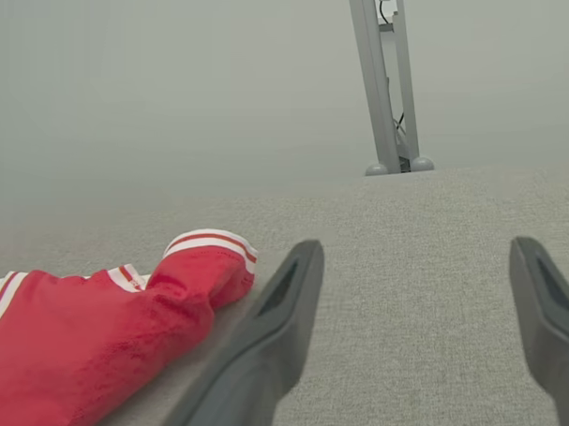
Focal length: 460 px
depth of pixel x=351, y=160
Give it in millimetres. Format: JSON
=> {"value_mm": 782}
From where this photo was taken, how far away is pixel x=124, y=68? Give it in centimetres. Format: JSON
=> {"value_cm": 78.4}
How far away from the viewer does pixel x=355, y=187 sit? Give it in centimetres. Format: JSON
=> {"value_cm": 45.3}
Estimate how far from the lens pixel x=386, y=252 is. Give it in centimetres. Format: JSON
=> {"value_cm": 34.2}
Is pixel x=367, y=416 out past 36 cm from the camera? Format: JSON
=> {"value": false}
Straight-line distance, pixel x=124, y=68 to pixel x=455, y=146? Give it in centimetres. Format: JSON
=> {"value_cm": 52.5}
